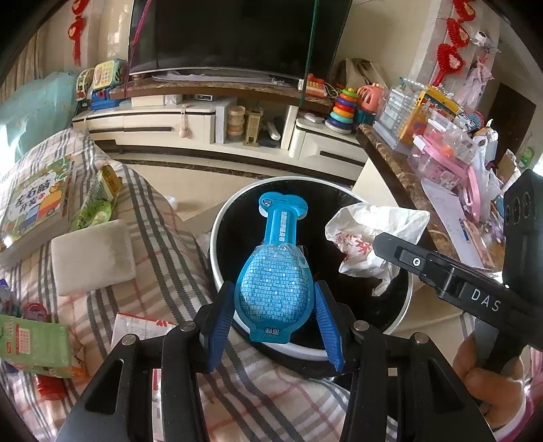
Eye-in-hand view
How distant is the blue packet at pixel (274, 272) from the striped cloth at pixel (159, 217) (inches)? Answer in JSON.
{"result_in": 6.3}
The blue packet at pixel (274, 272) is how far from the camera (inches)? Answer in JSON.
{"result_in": 4.5}
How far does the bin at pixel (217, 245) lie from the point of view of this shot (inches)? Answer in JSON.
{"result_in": 6.5}
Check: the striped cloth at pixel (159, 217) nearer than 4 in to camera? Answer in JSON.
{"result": false}
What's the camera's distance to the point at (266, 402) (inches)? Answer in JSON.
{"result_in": 4.4}
